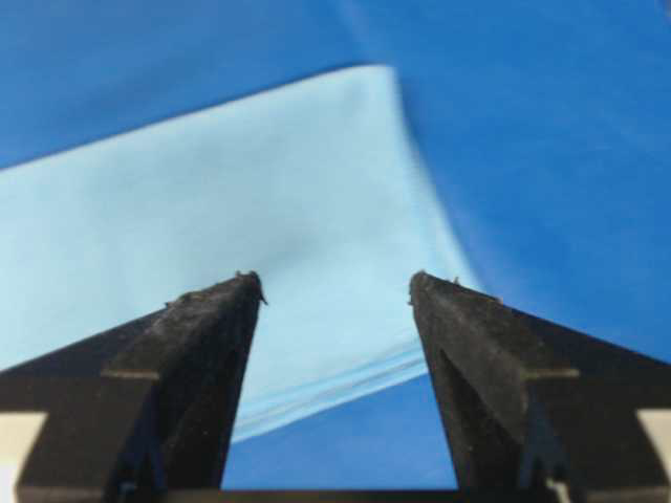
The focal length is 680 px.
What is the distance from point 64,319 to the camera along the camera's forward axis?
0.294m

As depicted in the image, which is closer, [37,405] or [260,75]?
[37,405]

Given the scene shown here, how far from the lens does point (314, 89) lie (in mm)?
330

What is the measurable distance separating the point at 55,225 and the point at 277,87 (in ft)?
0.401

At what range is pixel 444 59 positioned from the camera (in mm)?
345

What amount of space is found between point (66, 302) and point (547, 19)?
0.910 feet

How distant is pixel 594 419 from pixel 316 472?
227mm

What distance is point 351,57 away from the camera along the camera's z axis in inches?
13.38

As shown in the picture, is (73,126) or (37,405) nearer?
(37,405)

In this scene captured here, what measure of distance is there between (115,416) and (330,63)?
286mm

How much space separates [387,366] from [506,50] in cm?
17.4

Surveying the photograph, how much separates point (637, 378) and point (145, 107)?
0.283 meters

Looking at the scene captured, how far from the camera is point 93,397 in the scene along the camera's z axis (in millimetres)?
81

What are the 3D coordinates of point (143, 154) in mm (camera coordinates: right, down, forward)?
(-87, -49, 315)

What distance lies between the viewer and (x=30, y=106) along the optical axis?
318 millimetres

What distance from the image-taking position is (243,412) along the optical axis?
0.294 metres

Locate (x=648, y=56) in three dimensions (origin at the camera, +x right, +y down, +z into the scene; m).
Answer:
(0.166, -0.108, 0.357)

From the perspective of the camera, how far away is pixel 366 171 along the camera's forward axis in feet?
1.065

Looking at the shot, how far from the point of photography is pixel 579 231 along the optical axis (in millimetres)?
329

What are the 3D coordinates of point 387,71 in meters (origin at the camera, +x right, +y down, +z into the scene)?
(0.028, -0.094, 0.336)

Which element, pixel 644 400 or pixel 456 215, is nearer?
pixel 644 400
